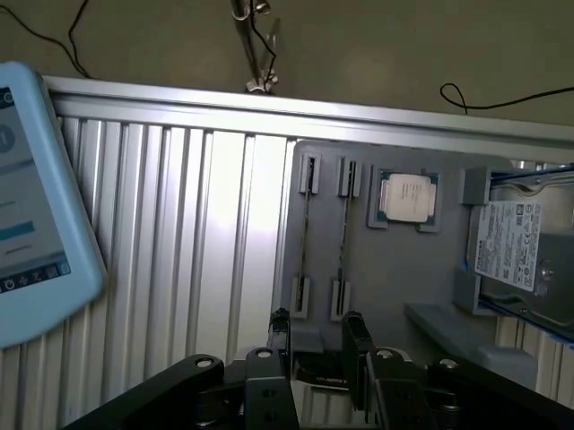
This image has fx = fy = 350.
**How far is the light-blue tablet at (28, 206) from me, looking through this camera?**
Around 29.5 cm.

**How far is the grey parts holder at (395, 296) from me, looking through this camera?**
Around 33.0 cm.

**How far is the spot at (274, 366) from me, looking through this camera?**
Around 9.9 cm.

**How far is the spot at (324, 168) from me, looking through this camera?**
Around 32.7 cm.

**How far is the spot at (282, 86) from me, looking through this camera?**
Around 116.8 cm.

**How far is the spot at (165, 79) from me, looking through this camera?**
Around 116.7 cm.

